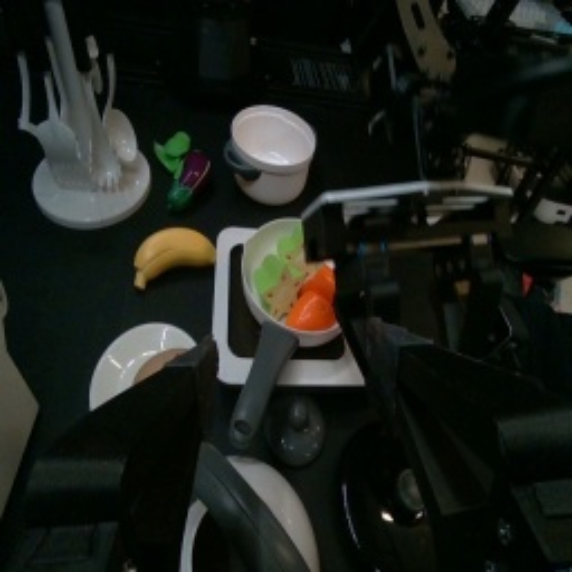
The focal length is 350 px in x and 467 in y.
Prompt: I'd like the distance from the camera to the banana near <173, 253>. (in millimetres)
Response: It's roughly 383 millimetres from the lens.

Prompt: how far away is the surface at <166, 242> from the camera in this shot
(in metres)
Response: It's roughly 0.379 metres from the lens.

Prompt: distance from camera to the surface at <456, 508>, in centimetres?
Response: I'd estimate 10.1 centimetres.

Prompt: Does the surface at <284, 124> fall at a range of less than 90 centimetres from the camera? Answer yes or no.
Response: Yes

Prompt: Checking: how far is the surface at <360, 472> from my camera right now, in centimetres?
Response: Estimated at 30.3 centimetres.

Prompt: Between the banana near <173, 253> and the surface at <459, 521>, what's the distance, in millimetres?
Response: Somewhere around 342 millimetres.

